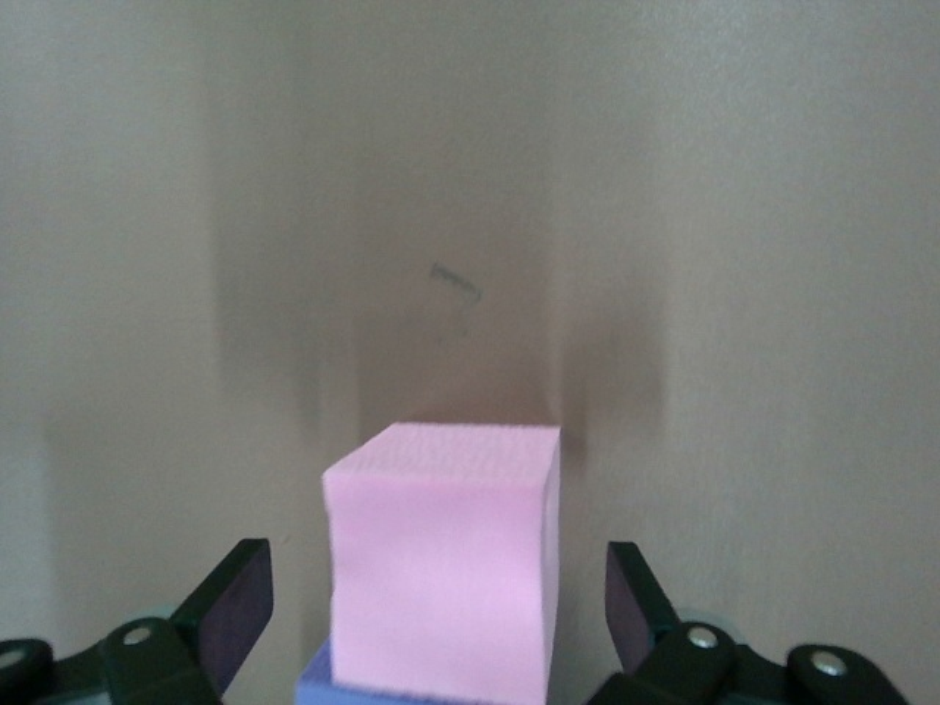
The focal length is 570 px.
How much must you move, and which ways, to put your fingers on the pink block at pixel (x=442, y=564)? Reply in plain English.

0.002 metres right, 0.012 metres up and 0.019 metres back, relative to the hand.

